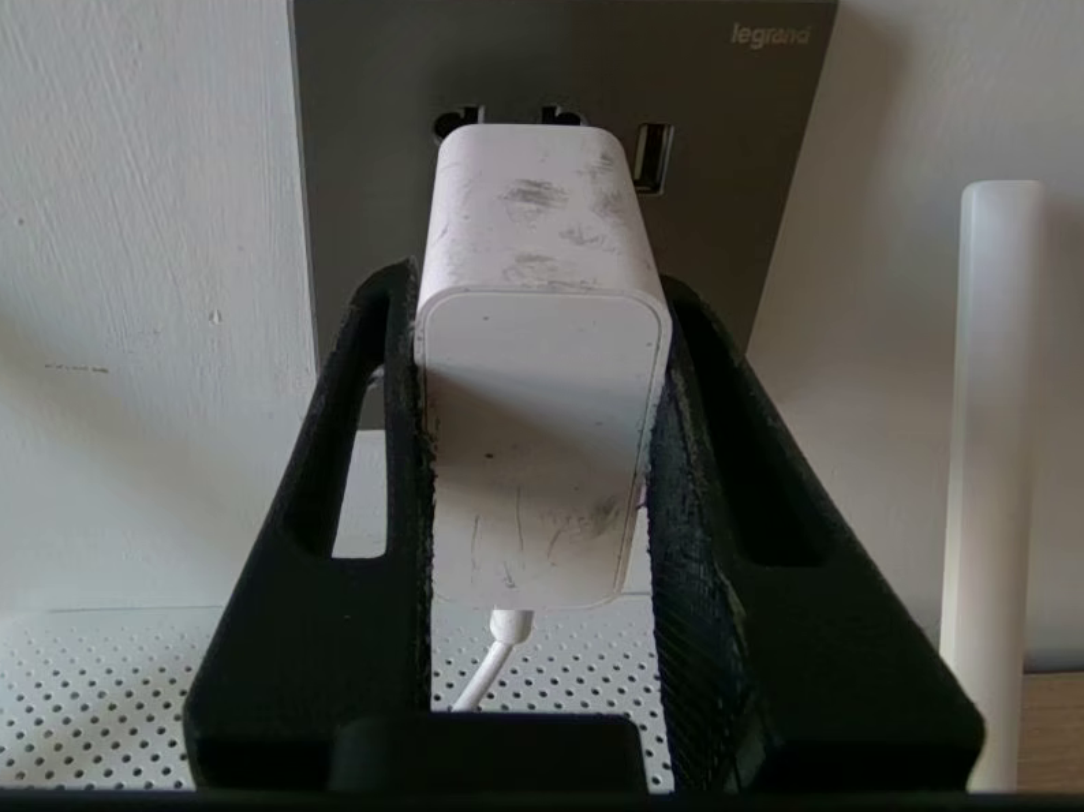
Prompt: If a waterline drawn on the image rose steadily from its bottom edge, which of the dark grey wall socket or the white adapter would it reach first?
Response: The white adapter.

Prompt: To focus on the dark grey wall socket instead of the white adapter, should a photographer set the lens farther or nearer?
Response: Farther.

